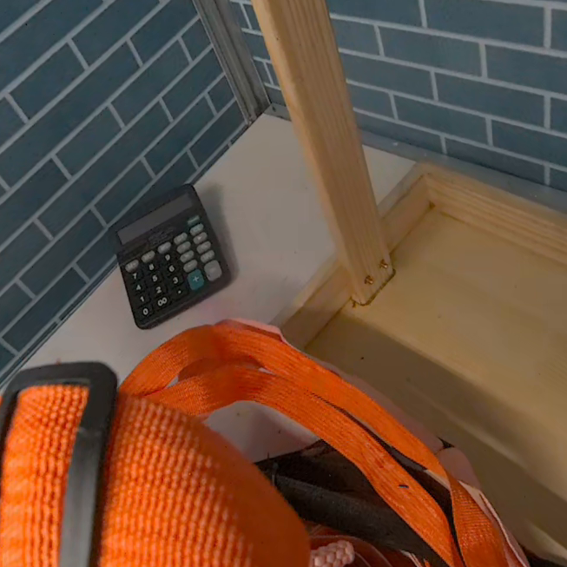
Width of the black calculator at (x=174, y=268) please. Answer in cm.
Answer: I'd say 11.5 centimetres.
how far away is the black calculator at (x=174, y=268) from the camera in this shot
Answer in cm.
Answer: The depth is 66.3 centimetres.
